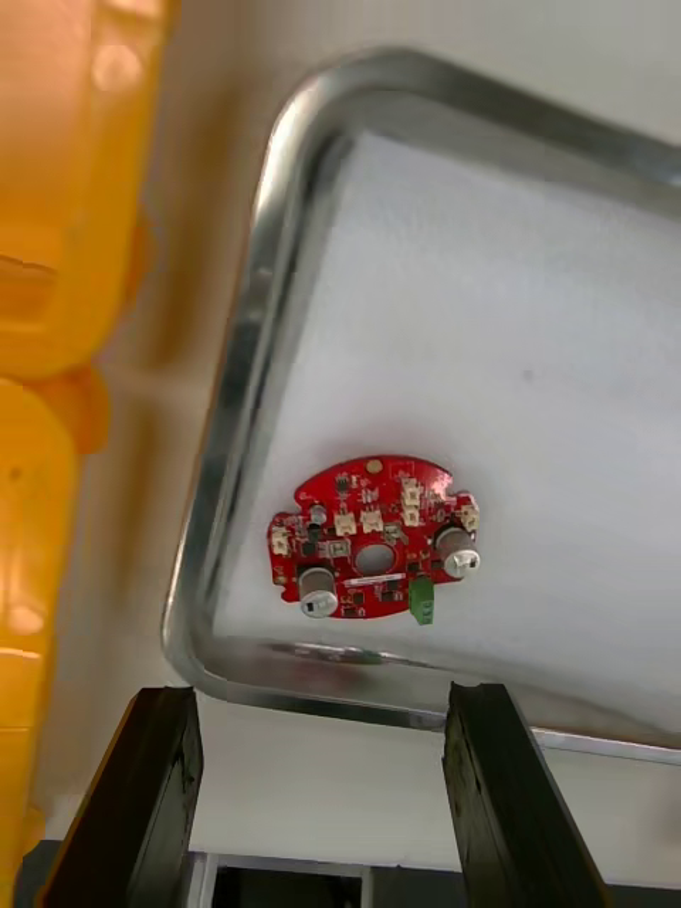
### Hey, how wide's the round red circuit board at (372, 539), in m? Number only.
0.088

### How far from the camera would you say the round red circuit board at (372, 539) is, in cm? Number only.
24.1

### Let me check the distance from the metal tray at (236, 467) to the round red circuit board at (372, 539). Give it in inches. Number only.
2.6

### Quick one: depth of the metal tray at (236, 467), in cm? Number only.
22.5

